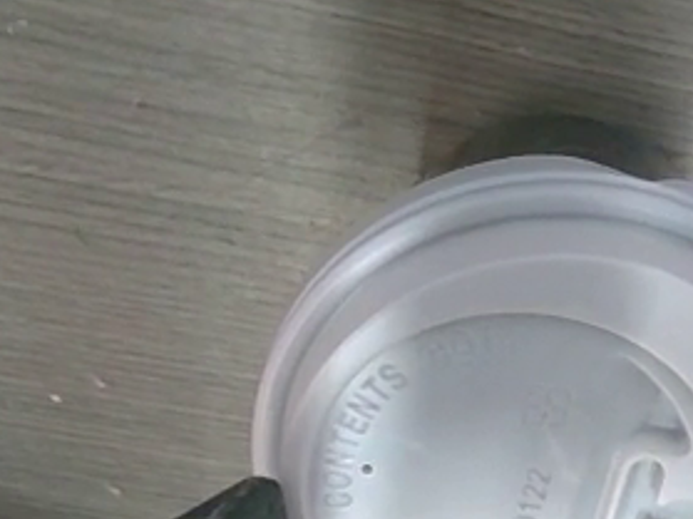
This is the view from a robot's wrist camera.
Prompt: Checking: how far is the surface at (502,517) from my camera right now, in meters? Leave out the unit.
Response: 0.144

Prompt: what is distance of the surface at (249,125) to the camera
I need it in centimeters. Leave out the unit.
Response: 24.1

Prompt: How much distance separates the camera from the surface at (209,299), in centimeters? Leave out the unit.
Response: 25.8

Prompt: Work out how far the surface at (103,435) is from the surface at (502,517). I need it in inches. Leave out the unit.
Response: 6.1

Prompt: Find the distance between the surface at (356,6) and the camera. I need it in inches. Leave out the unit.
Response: 9.0

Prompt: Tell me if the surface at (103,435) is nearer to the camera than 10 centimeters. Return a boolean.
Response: False

